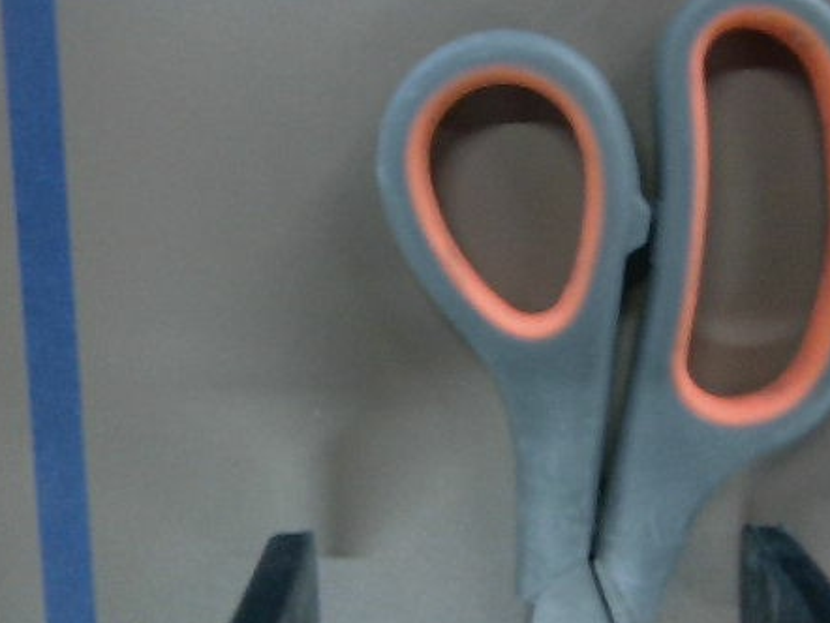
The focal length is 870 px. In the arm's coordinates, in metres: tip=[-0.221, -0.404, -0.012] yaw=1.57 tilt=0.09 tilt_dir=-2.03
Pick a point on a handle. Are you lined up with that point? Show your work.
Handle: pixel (688, 436)
Going straight down, the gripper lands at: (525, 566)
Gap right in the picture ≈ 0.027 m
Gap up in the picture ≈ 0.028 m
Picture right, in the arm's axes = (cos(yaw), sin(yaw)) = (cos(1.57), sin(1.57)) = (0.001, 1.000)
Picture up, in the arm's axes = (-sin(yaw), cos(yaw)) = (-1.000, 0.001)
Move = gap right × picture right + gap up × picture up = 0.027 × (0.001, 1.000) + 0.028 × (-1.000, 0.001) = (-0.028, 0.027) m
Goal = tip + move = (-0.221, -0.404) + (-0.028, 0.027) = (-0.249, -0.377) m
Length of the move = √((-0.028)² + 0.027²) = 0.039 m
Lined up (within 0.02 m)? 0.039 ≥ 0.02, so no
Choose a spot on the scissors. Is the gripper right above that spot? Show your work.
Scissors: pixel (599, 548)
Going straight down, the gripper lands at: (525, 566)
Gap right in the picture ≈ 0.013 m
Gap up in the picture ≈ 0.008 m
Picture right, in the arm's axes = (cos(yaw), sin(yaw)) = (cos(1.57), sin(1.57)) = (0.001, 1.000)
Picture up, in the arm's axes = (-sin(yaw), cos(yaw)) = (-1.000, 0.001)
Move = gap right × picture right + gap up × picture up = 0.013 × (0.001, 1.000) + 0.008 × (-1.000, 0.001) = (-0.008, 0.013) m
Goal = tip + move = (-0.221, -0.404) + (-0.008, 0.013) = (-0.229, -0.391) m
Length of the move = √((-0.008)² + 0.013²) = 0.015 m
Lined up (within 0.02 m)? 0.015 < 0.02, so yes
